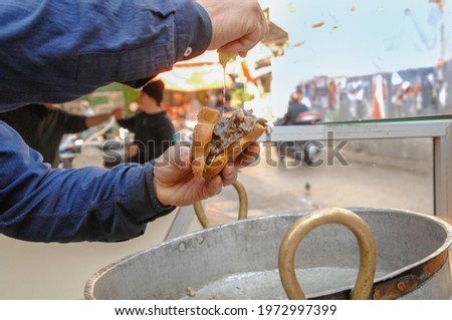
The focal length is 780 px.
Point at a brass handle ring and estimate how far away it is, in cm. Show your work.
Position in the image: (319, 221)
Endpoints: (279, 251), (376, 248)
Size in pixels = √((376 − 279)² + (251 − 248)²) = 97 px
True size ≈ 12.7 cm
Depth = focal length × true size / size in pixels = 780 × 12.7 / 97 = 102.1 cm
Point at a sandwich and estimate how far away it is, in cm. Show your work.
Position in the image: (222, 139)
Endpoints: (192, 163), (254, 115)
Size in pixels = √((254 − 192)² + (163 − 115)²) = 78 px
True size ≈ 11.5 cm
Depth = focal length × true size / size in pixels = 780 × 11.5 / 78 = 115.0 cm
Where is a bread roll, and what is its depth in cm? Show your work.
Position in the image: (203, 138)
Endpoints: (195, 176), (209, 107)
Size in pixels = √((209 − 195)² + (176 − 107)²) = 70 px
True size ≈ 10.4 cm
Depth = focal length × true size / size in pixels = 780 × 10.4 / 70 = 115.9 cm
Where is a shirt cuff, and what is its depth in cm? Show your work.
Position in the image: (146, 197)
Endpoints: (140, 165), (150, 221)
Size in pixels = √((150 − 140)² + (221 − 165)²) = 57 px
True size ≈ 8.7 cm
Depth = focal length × true size / size in pixels = 780 × 8.7 / 57 = 119.1 cm
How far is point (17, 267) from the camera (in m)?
1.66
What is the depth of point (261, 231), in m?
1.37
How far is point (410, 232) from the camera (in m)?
1.30
